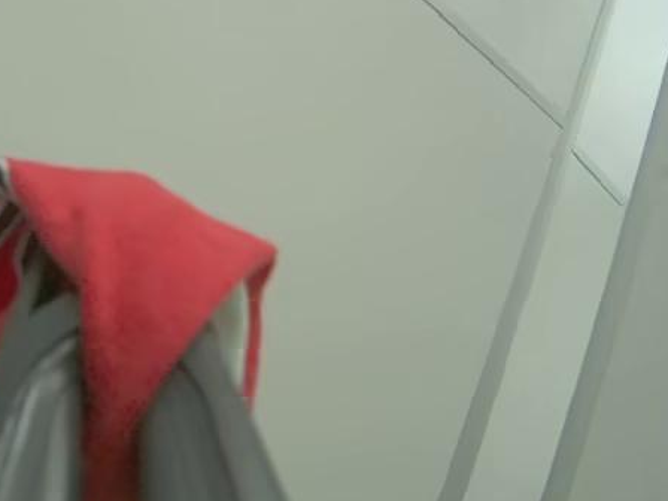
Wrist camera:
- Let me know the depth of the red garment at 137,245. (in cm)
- 7.8 centimeters.
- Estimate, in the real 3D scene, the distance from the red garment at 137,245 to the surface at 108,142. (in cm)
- 62.3 centimeters.
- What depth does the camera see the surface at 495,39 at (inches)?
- 41.4 inches.
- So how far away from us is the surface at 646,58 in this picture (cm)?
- 137.1 centimeters.
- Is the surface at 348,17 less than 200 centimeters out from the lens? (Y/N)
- Y.
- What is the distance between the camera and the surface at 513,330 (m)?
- 1.190 meters.
